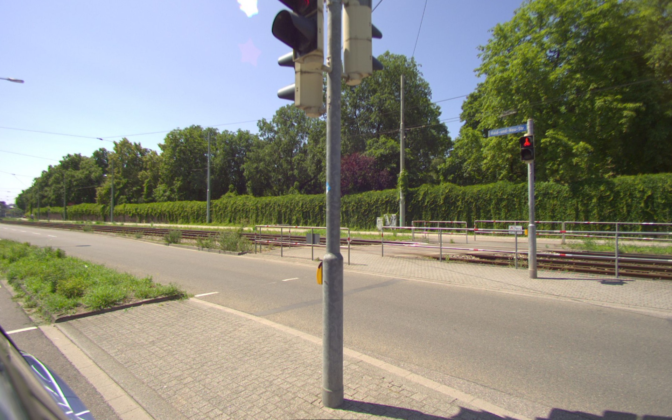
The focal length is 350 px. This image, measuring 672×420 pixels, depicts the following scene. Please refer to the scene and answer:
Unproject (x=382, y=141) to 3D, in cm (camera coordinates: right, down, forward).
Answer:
(426, -543, 2900)

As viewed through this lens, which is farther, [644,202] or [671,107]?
[671,107]

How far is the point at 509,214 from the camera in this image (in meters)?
19.7

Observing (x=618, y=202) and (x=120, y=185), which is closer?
(x=618, y=202)

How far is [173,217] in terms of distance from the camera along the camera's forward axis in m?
46.5

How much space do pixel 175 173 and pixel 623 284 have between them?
54109mm

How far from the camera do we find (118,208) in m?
59.7

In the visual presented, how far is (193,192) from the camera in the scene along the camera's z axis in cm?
5068

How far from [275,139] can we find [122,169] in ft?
114

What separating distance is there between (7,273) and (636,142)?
27918 millimetres

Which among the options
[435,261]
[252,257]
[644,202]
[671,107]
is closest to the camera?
[435,261]

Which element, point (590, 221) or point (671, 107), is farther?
point (671, 107)

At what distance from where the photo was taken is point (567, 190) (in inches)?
703

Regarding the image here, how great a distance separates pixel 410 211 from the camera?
930 inches

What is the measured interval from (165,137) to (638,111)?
53706 millimetres

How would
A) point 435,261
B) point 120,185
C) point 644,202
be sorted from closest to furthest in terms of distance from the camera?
1. point 435,261
2. point 644,202
3. point 120,185

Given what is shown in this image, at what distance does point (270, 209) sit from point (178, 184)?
2306 centimetres

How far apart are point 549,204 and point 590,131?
199 inches

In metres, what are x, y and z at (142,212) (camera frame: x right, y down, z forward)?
(-28.21, 0.61, 52.28)

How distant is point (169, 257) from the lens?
1265 cm

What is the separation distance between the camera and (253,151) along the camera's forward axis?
43.4m

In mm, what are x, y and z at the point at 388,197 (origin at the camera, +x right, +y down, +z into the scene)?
(4094, -796, 24772)

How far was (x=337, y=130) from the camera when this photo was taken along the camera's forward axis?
2600 millimetres
